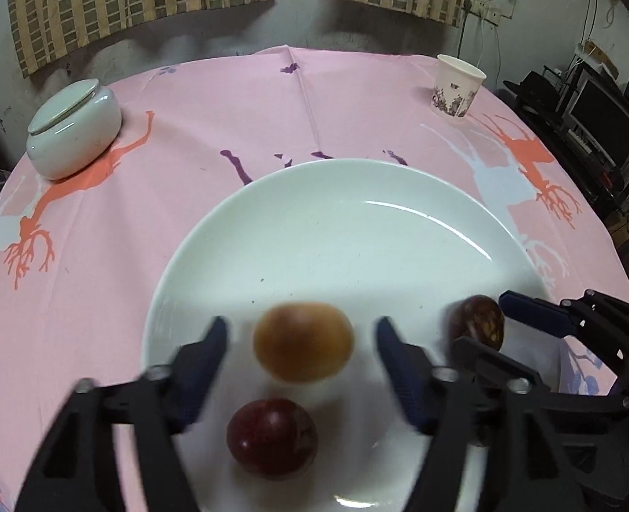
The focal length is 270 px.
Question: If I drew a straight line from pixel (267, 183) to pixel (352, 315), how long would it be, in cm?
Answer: 9.7 centimeters.

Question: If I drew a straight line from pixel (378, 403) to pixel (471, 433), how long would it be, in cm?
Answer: 9.0 centimeters.

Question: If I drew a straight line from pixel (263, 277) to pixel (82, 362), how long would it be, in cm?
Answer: 14.3 centimeters.

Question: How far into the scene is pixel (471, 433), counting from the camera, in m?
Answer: 0.050 meters.

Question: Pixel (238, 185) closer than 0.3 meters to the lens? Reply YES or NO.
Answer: YES.

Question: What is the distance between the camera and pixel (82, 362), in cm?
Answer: 12.0 centimeters.

